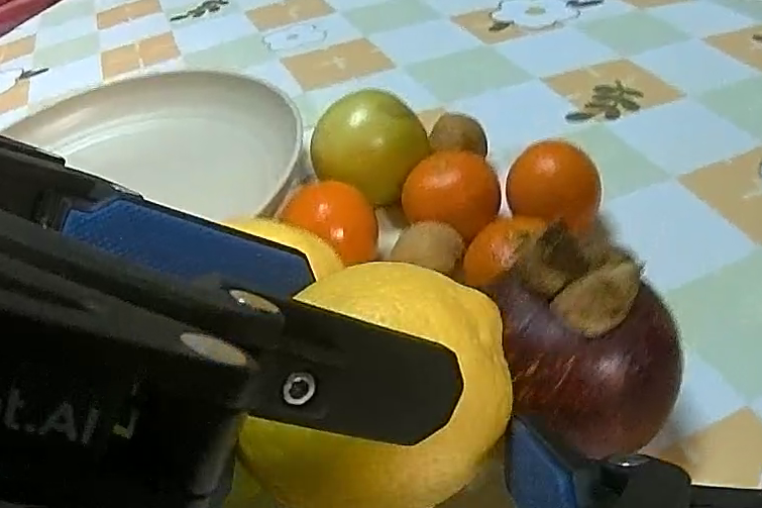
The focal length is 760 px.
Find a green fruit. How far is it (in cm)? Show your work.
Position in the image: (371, 140)
Edge pixels: (319, 119), (415, 164)
Span in pixels = √((415 - 319)² + (164 - 119)²) = 106 px
Physical span ≈ 4.2 cm
Distance from the camera = focal length × physical span / span in pixels = 760 × 4.2 / 106 = 30.1 cm
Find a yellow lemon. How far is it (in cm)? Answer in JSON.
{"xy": [338, 479], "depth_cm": 13.1}
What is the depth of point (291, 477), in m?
0.133
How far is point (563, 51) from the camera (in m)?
0.409
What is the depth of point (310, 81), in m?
0.419
